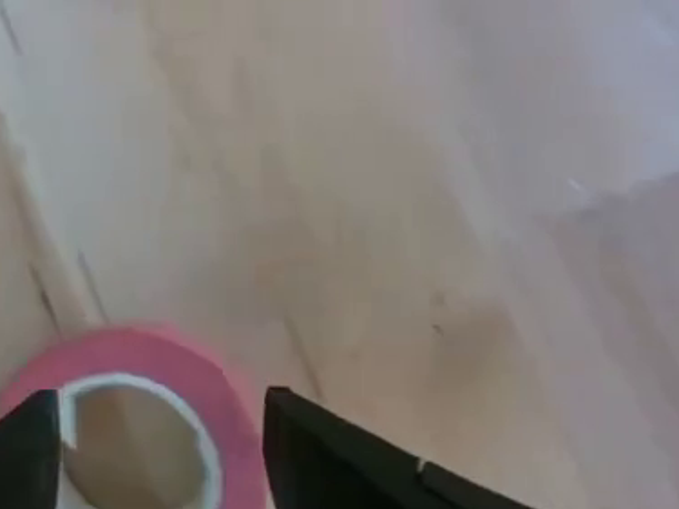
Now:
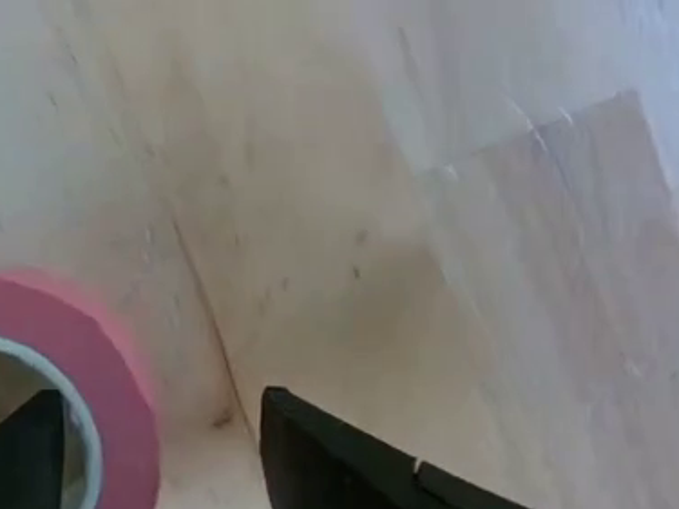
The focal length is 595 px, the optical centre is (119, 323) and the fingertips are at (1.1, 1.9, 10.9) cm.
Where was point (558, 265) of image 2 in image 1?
[625, 320]
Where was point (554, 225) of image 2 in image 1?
[619, 286]
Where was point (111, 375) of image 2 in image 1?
[232, 409]
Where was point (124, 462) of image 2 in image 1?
[238, 481]
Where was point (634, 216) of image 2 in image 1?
out of view
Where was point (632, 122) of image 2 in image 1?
out of view
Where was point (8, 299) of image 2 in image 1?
[141, 347]
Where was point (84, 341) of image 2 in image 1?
[204, 379]
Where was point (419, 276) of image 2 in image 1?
[493, 331]
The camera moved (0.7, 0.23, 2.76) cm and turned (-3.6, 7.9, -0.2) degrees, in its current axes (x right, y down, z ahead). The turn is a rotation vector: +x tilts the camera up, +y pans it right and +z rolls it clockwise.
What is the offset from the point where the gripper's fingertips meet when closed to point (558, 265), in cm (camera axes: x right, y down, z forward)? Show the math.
In image 1: (625, 320)
Lens distortion: small
Corrected for the turn = (625, 320) rotated by (3.6, -7.9, 0.2) degrees = (499, 286)
Shift in x = 499 - 558 = -59 px
Pixels from centre = 499 - 119 = 380 px
Depth = (focal length × move right - pixels from centre × move ahead) / shift = (595 × 0.7 - 380 × 2.76) / (-59) = (416.5 - 1048.8) / (-59) = -632.3 / (-59) = 10.7 cm
Right of the camera = (x - centre x) × depth / focal length = (558 - 119) × 10.7 / 595 = 7.9 cm
Down from the camera = (y - centre y) × depth / focal length = (265 - 323) × 10.7 / 595 = -1.0 cm
Offset = (right, down, depth) - fingertips = (7.9, -1.0, 10.7) - (1.1, 1.9, 10.9) = (6.8, -2.9, -0.2) cm
If I closed now, would that point be between the fingertips? no
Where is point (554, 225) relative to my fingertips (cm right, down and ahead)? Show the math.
In image 1: (619, 286)
Lens distortion: small
Corrected for the turn = (619, 286) rotated by (3.6, -7.9, 0.2) degrees = (495, 255)
Shift in x = 495 - 554 = -59 px
Pixels from centre = 495 - 119 = 376 px
Depth = (focal length × move right - pixels from centre × move ahead) / shift = (595 × 0.7 - 376 × 2.76) / (-59) = (416.5 - 1037.76) / (-59) = -621.26 / (-59) = 10.5 cm
Right of the camera ≈ 7.8 cm
Down from the camera ≈ -1.8 cm
Offset = (right, down, depth) - fingertips = (7.8, -1.8, 10.5) - (1.1, 1.9, 10.9) = (6.7, -3.7, -0.4) cm
If I closed now, would that point be between the fingertips? no
